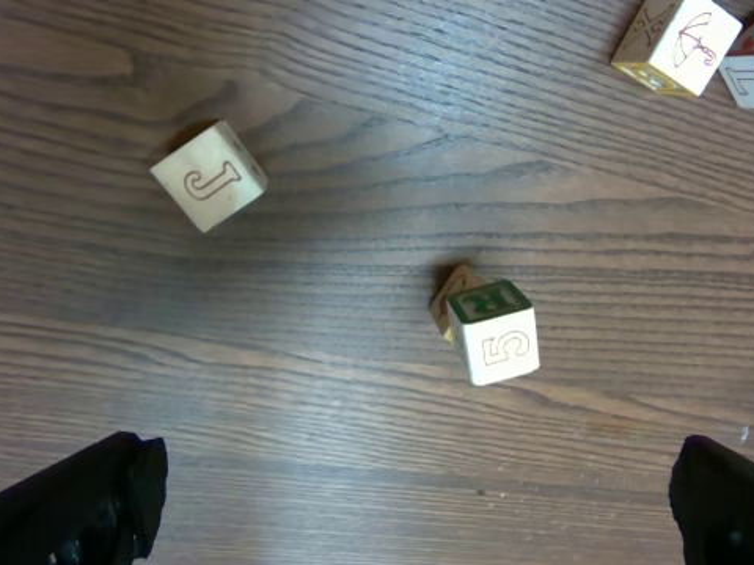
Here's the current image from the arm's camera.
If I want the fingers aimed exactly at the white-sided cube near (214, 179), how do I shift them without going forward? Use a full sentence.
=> To face the white-sided cube near (214, 179) head-on, the hand should translate 0.069 m to the left and 0.023 m up.
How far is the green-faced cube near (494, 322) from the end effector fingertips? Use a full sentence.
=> The separation between the fingertips and the green-faced cube near (494, 322) measures 0.116 m.
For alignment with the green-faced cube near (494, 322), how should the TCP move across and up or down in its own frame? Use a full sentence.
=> The sideways and vertical offset from the gripper's axis to the green-faced cube near (494, 322) is 0.038 m to the right and 0.031 m down.
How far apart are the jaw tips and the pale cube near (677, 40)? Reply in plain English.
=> Distance from the fingertips to the pale cube near (677, 40): 0.201 m.
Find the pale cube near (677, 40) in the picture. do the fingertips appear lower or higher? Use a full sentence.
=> In the picture, the fingertips appear lower than the pale cube near (677, 40).
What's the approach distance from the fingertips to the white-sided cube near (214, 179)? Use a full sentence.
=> The remaining forward travel before the fingers are even with the white-sided cube near (214, 179) is 0.119 m.
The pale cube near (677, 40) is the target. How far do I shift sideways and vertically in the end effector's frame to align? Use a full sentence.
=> In the gripper's own frame, pointing the fingers straight at the pale cube near (677, 40) calls for a shift of 0.111 m to the right and 0.071 m up.
